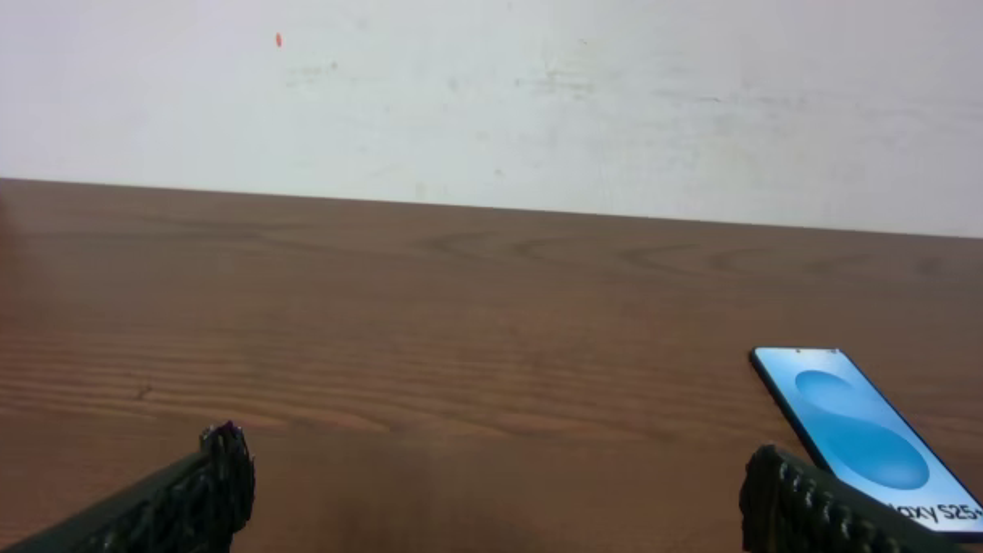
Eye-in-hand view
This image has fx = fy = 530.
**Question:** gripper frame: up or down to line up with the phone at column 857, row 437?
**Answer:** down

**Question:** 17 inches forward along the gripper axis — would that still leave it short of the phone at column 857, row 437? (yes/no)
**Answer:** no

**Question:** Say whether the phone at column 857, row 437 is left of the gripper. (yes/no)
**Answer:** no

